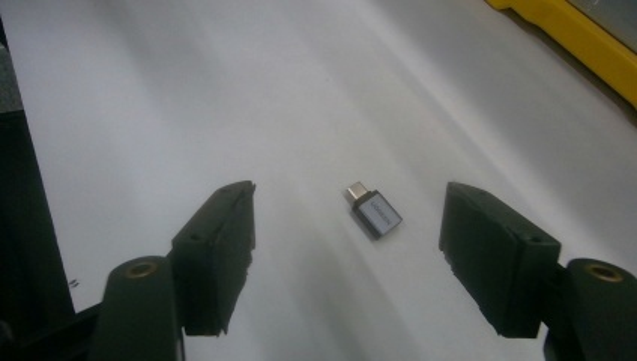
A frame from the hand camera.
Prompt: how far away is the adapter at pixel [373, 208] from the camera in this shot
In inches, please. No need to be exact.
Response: approx. 6 in

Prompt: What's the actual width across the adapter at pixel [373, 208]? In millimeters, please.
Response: approx. 14 mm

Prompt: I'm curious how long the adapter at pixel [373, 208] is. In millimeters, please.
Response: approx. 26 mm

